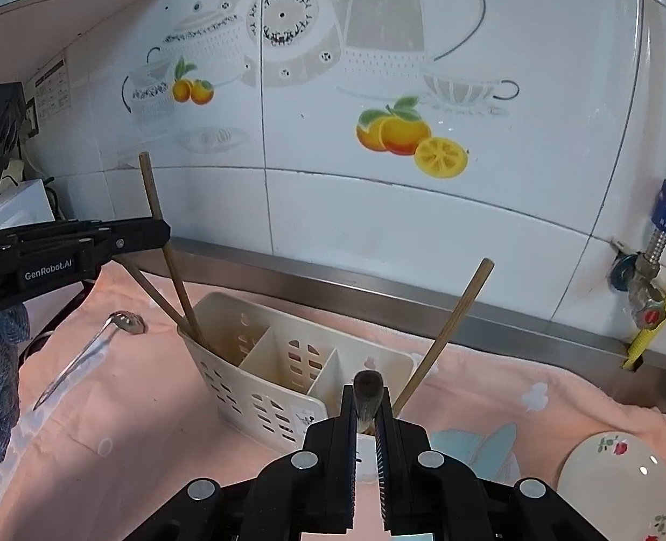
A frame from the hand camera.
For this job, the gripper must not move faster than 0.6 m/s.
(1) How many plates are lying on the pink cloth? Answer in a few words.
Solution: Just one plate
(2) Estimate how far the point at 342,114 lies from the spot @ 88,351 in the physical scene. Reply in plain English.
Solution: ~0.473 meters
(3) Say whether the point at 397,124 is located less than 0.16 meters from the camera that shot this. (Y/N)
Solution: N.
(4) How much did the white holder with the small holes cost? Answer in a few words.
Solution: Can't tell from the photo
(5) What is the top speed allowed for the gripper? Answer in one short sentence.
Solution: The gripper's top allowed speed is 0.6 m/s.
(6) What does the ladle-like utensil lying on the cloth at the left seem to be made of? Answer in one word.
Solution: Metal
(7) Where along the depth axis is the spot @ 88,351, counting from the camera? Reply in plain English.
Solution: 0.394 meters or so.
